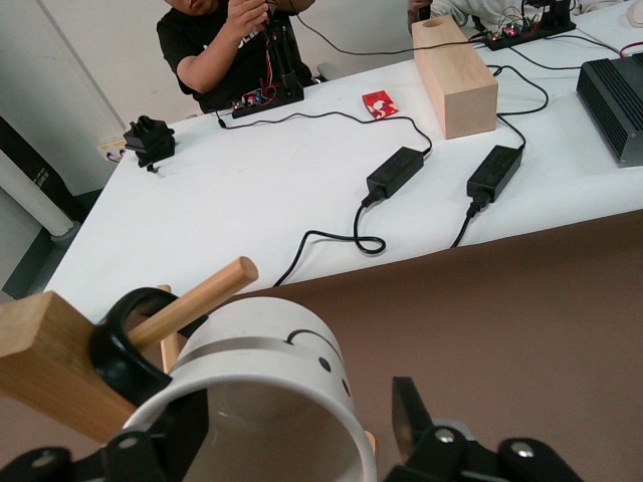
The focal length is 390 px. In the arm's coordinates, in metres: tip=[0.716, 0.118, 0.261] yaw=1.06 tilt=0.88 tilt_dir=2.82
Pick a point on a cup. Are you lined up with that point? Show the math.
Cup: pixel (266, 360)
Where the gripper would land if lowered vertically: (300, 392)
Offset right in the image: about -0.006 m
Offset up in the image: about 0.003 m
Image right, in the arm's axes = (cos(yaw), sin(yaw)) = (cos(1.06), sin(1.06)) = (0.489, 0.872)
Image up, in the arm's axes = (-sin(yaw), cos(yaw)) = (-0.872, 0.489)
Move = offset right * image right + offset up * image up = -0.006 * (0.489, 0.872) + 0.003 * (-0.872, 0.489) = (-0.006, -0.004) m
Goal = tip + move = (0.716, 0.118) + (-0.006, -0.004) = (0.710, 0.114) m
Length of the move = sqrt((-0.006)^2 + (-0.004)^2) = 0.007 m
Lined up (within 0.02 m)? 0.007 < 0.02, so yes
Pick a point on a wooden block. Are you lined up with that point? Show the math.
Wooden block: pixel (47, 374)
Where the gripper would land if lowered vertically: (300, 392)
Offset right in the image: about -0.075 m
Offset up in the image: about -0.008 m, ignoring height (the point only appears above the landing spot because of the viewpoint)
Image right, in the arm's axes = (cos(yaw), sin(yaw)) = (cos(1.06), sin(1.06)) = (0.489, 0.872)
Image up, in the arm's axes = (-sin(yaw), cos(yaw)) = (-0.872, 0.489)
Move = offset right * image right + offset up * image up = -0.075 * (0.489, 0.872) + (-0.008) * (-0.872, 0.489) = (-0.030, -0.069) m
Goal = tip + move = (0.716, 0.118) + (-0.030, -0.069) = (0.686, 0.049) m
Length of the move = sqrt((-0.030)^2 + (-0.069)^2) = 0.075 m
Lined up (within 0.02 m)? 0.075 >= 0.02, so no
